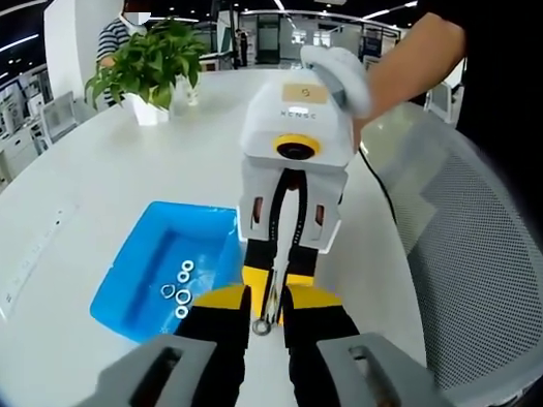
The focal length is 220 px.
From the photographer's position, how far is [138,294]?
0.201 meters

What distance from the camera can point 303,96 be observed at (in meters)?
0.108

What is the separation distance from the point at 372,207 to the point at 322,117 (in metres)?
0.262

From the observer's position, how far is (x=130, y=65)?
411mm

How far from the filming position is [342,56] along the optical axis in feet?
0.348

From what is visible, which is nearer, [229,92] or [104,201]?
[104,201]

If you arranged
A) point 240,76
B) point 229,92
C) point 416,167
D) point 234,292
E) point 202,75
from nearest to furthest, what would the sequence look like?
point 234,292 < point 416,167 < point 229,92 < point 240,76 < point 202,75

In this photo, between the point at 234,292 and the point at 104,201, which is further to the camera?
the point at 104,201

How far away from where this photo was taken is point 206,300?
0.289ft

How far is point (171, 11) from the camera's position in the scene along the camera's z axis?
3.306 meters

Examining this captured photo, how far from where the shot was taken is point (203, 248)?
263 millimetres

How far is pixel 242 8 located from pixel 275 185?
6.685m

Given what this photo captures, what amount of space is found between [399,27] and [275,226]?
7006 mm

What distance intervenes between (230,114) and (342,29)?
6.095 m

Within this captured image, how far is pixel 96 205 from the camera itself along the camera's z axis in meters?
0.313

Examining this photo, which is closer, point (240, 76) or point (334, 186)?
point (334, 186)

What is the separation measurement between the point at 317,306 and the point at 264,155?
100 millimetres

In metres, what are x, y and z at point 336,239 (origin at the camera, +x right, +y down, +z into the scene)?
(0.087, 0.048, 0.280)

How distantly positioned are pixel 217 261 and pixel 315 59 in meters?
0.230

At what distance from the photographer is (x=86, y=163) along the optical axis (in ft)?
1.396

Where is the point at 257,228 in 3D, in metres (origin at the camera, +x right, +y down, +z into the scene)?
(-0.011, 0.020, 0.168)

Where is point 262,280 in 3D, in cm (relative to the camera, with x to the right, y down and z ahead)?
(-0.7, 5.9, 16.1)

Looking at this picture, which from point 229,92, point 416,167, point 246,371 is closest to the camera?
point 246,371
